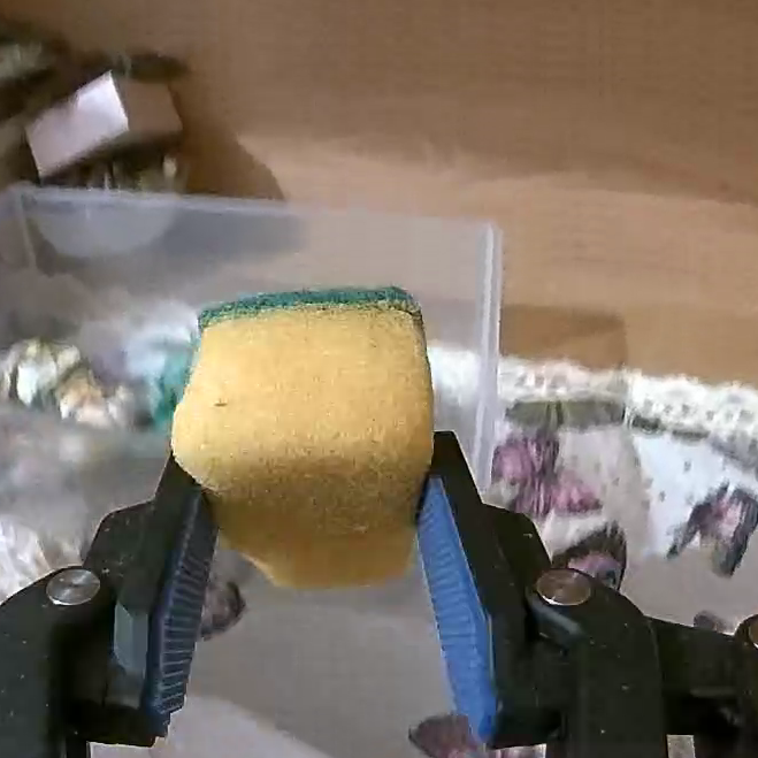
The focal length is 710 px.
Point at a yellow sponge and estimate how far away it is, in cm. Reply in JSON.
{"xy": [301, 425], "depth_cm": 11.1}
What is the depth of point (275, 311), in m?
0.12
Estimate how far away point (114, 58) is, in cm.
44.3
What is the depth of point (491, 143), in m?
0.41
